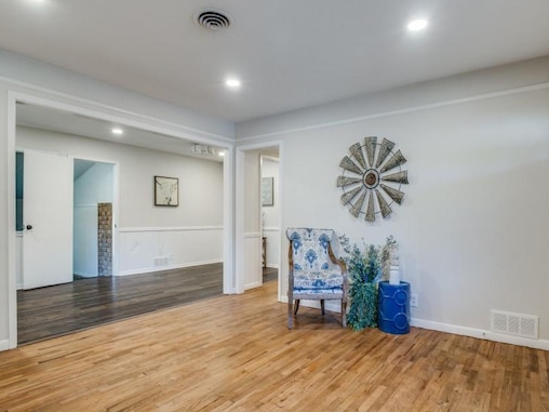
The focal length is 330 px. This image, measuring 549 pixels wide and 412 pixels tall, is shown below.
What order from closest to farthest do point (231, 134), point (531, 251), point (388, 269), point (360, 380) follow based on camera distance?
point (360, 380) < point (531, 251) < point (388, 269) < point (231, 134)

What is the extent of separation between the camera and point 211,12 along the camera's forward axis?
2.32 meters

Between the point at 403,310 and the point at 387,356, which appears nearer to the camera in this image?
the point at 387,356

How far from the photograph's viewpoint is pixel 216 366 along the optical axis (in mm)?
2540

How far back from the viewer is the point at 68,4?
229cm

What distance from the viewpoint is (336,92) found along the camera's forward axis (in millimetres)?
3767

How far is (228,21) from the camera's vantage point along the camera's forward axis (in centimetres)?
241

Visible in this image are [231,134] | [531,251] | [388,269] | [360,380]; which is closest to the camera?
[360,380]

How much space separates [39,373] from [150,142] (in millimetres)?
4510

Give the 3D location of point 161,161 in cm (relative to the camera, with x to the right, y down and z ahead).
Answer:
(-237, -92, 715)

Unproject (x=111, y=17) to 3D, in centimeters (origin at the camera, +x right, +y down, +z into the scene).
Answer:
(-113, -131, 242)

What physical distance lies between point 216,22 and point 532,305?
3.45 metres

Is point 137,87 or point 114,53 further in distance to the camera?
point 137,87

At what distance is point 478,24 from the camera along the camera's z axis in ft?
7.84

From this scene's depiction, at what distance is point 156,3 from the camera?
7.38 ft

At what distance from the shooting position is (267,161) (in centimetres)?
777

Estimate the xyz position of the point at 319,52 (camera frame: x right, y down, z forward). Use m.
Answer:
(0.38, -1.29, 2.85)

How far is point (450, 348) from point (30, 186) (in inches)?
242

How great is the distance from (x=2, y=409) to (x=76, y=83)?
2.77 metres

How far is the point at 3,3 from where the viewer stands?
2306mm

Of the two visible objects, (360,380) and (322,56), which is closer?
(360,380)

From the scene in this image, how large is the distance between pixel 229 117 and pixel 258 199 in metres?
1.39

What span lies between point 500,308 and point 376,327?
1145 millimetres
